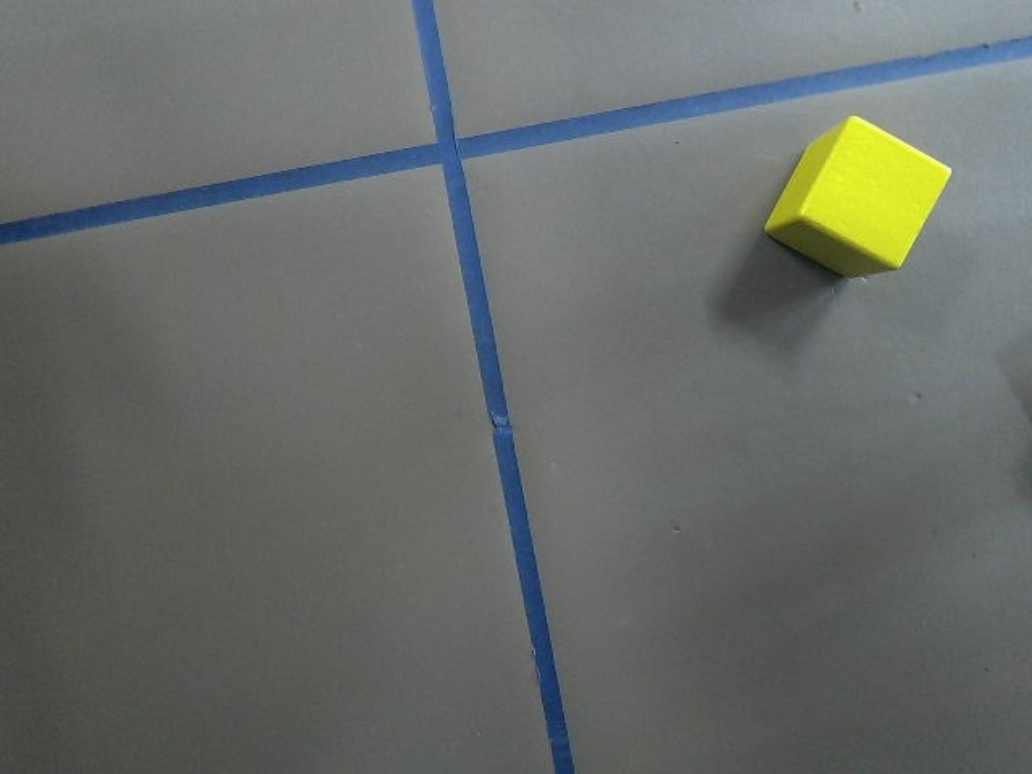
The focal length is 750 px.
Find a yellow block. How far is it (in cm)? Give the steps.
Position in the image: (858, 200)
Edges: (823, 263), (893, 136)
Size in pixels = sqrt((893 - 823)**2 + (263 - 136)**2) = 145 px
Physical size ~ 6.1 cm
Depth = focal length * physical size / size in pixels = 750 * 6.1 / 145 = 31.6 cm
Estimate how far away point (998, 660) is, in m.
0.382
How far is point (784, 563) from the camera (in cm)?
37.7
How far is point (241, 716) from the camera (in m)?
0.376
